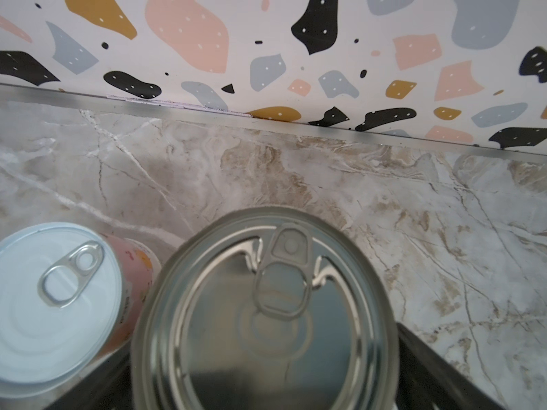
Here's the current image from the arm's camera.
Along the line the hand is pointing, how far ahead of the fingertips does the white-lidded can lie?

22 millimetres.

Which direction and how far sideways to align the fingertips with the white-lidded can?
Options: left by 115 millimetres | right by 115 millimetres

left by 115 millimetres

